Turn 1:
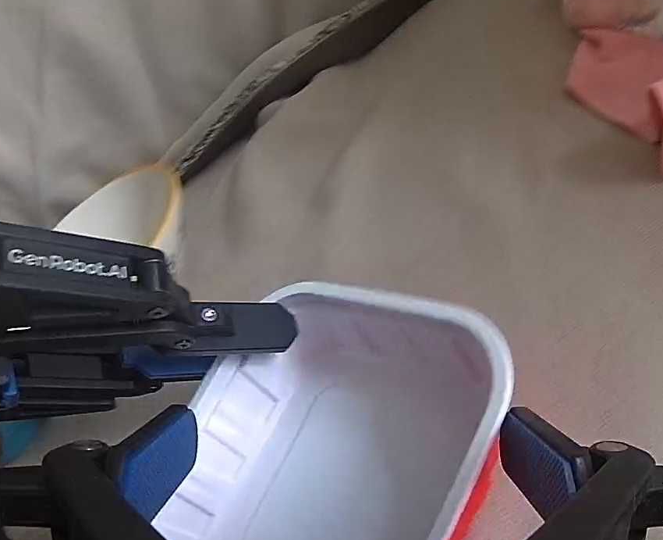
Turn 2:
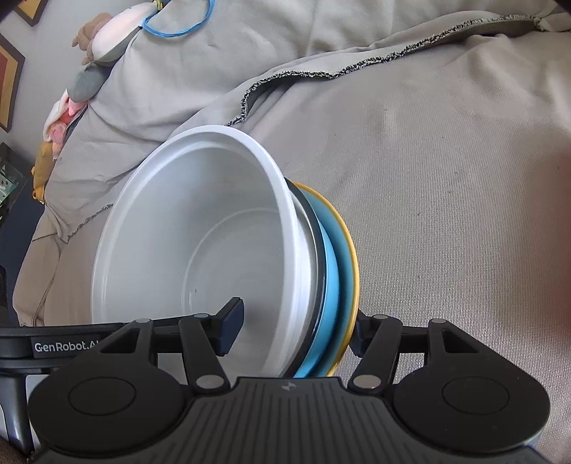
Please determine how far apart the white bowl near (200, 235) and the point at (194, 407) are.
Measured in 3D, the distance from the white bowl near (200, 235) to the point at (194, 407) is 12.2 centimetres.
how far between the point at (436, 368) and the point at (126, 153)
The Euclidean distance from the point at (436, 368) to the point at (126, 153) measures 84.0 centimetres.
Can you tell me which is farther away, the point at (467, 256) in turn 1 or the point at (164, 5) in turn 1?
Depth comparison of the point at (467, 256) in turn 1 and the point at (164, 5) in turn 1: the farther is the point at (164, 5) in turn 1.
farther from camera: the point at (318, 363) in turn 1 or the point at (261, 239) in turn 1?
Measured from the camera, the farther of the point at (318, 363) in turn 1 and the point at (261, 239) in turn 1 is the point at (261, 239) in turn 1.
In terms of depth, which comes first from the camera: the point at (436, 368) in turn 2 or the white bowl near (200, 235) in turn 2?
Between the point at (436, 368) in turn 2 and the white bowl near (200, 235) in turn 2, the one more in the foreground is the point at (436, 368) in turn 2.
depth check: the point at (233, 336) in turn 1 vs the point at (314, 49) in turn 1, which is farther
Between the point at (233, 336) in turn 1 and the point at (314, 49) in turn 1, the object deeper in the scene is the point at (314, 49) in turn 1.
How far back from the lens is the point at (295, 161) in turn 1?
From the lens, the point at (295, 161) in turn 1 is about 36.4 centimetres away.
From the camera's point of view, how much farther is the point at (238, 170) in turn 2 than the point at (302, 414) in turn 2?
Behind the point at (302, 414) in turn 2, at a greater camera distance, sits the point at (238, 170) in turn 2, by 8.2 centimetres.
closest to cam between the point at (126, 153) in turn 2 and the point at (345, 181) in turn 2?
Of the point at (126, 153) in turn 2 and the point at (345, 181) in turn 2, the camera is closer to the point at (345, 181) in turn 2.
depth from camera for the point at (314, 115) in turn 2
Along the camera's viewing axis, the point at (314, 115) in turn 2 is 30.3 centimetres out.
